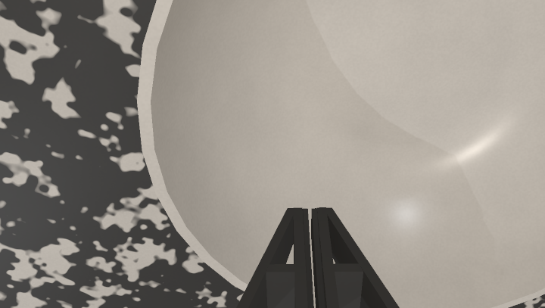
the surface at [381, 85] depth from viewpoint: 17 centimeters
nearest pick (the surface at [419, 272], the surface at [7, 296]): The surface at [419, 272]
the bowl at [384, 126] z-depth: 17 centimeters
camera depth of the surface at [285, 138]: 17 centimeters
